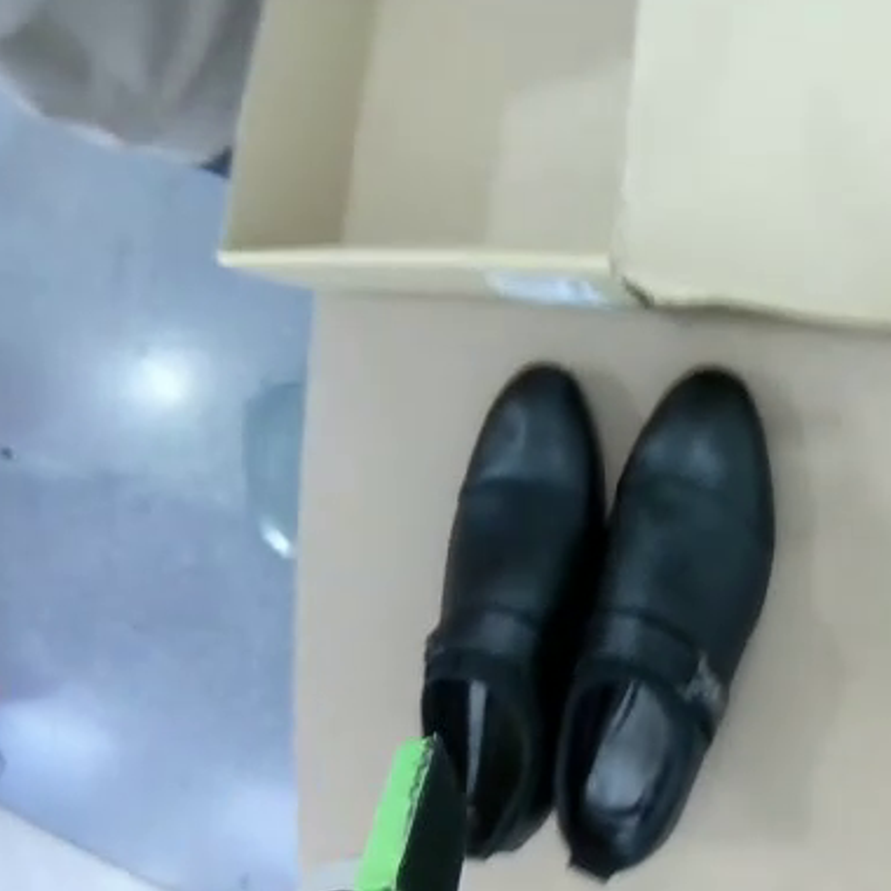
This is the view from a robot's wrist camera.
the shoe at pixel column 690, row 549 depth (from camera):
42.0 centimeters
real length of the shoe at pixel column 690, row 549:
26.5 centimeters
